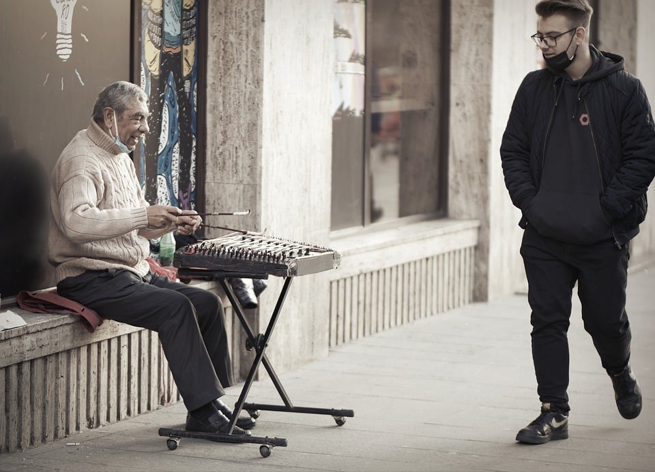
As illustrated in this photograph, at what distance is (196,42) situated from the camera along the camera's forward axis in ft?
38.8

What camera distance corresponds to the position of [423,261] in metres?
15.8

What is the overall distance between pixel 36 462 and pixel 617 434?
2692mm

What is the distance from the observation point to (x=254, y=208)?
11.6 meters

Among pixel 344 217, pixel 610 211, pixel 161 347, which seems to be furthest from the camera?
pixel 344 217

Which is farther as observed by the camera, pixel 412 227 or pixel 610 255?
pixel 412 227

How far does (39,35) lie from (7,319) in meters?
1.66

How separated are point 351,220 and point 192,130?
3402 mm

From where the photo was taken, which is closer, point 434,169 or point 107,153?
point 107,153

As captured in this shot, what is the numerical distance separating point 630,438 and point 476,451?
84cm

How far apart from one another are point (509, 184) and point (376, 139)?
21.5ft

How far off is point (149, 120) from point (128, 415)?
1810mm

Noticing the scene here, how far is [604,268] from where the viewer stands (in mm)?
9091

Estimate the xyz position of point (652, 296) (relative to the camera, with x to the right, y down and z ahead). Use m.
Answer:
(2.75, 0.51, 18.02)

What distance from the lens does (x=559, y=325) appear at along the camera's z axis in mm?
9171

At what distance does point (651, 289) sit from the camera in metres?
18.8

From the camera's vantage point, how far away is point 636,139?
890 centimetres

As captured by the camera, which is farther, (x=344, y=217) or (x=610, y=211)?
(x=344, y=217)

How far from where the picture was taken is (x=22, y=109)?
9.66 m

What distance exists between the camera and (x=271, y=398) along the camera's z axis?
1083 cm

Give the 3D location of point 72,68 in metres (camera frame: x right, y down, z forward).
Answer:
(-1.22, -0.81, 10.22)

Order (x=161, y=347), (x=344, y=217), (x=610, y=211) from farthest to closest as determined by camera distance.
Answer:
(x=344, y=217) > (x=161, y=347) > (x=610, y=211)

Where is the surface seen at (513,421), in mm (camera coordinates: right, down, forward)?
(883, 881, 10101)
